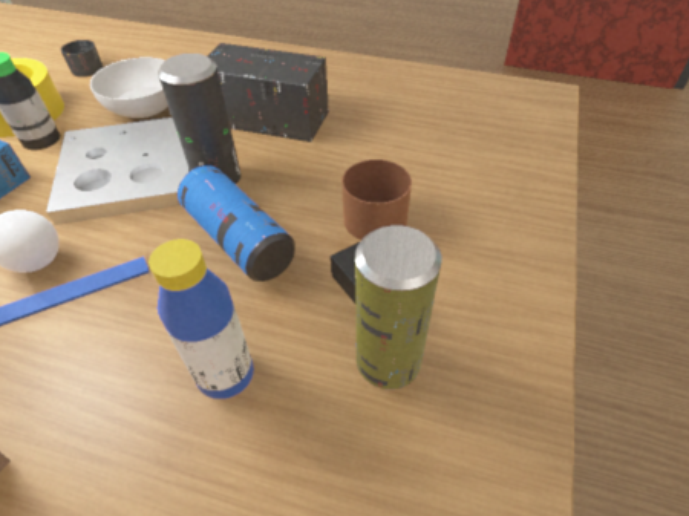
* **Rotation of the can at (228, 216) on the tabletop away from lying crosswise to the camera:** 50 degrees
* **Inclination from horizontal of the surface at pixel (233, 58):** 0 degrees
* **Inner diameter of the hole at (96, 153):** 2 centimeters
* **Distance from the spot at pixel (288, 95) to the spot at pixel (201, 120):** 13 centimeters
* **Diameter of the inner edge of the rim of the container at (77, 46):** 4 centimeters
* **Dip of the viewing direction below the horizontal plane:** 48 degrees
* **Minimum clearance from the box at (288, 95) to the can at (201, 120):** 7 centimeters
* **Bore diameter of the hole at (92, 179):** 4 centimeters
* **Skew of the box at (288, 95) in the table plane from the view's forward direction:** 72 degrees
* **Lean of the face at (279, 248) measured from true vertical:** 1 degree
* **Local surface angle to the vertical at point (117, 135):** 89 degrees
